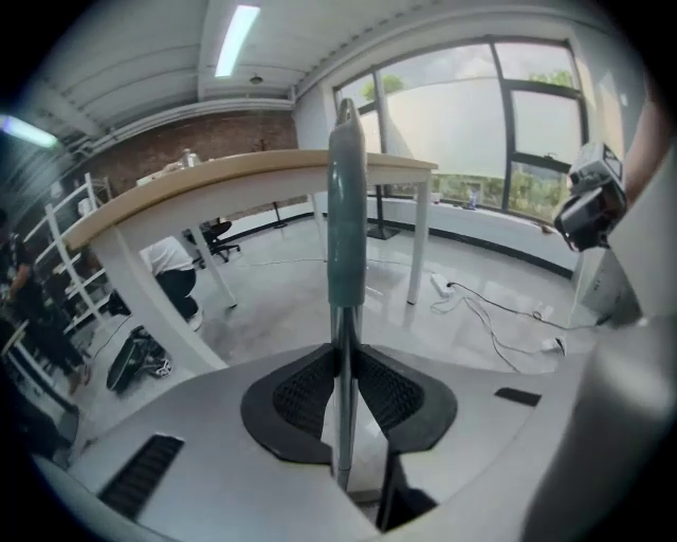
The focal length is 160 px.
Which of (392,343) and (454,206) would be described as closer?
(392,343)

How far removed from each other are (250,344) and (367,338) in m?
0.596

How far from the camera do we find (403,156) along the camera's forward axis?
183.0 centimetres

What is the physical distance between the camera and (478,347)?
55.4 cm

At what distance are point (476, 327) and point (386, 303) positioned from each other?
0.505m

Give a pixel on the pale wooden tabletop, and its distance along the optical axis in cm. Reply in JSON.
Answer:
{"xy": [266, 166], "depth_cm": 16.9}

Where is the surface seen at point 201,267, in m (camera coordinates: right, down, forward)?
(-1.817, -0.066, 1.704)

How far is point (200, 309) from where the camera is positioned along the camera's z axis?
95.6 centimetres

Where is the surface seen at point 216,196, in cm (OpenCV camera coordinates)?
(-15.2, -9.3, 15.6)

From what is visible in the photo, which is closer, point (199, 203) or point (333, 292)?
point (333, 292)

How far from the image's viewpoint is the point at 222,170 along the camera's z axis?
0.138 metres

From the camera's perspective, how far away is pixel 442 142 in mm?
1385

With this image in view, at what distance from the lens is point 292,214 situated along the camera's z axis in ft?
10.796

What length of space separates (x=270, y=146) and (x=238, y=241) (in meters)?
1.905

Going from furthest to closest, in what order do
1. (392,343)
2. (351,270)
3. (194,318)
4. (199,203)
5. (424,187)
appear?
(194,318) > (392,343) > (424,187) > (199,203) > (351,270)

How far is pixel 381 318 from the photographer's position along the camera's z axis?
2.645ft

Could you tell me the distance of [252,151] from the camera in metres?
2.251

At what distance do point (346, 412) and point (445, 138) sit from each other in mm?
2414

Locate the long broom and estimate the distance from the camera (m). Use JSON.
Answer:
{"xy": [346, 213], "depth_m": 0.080}
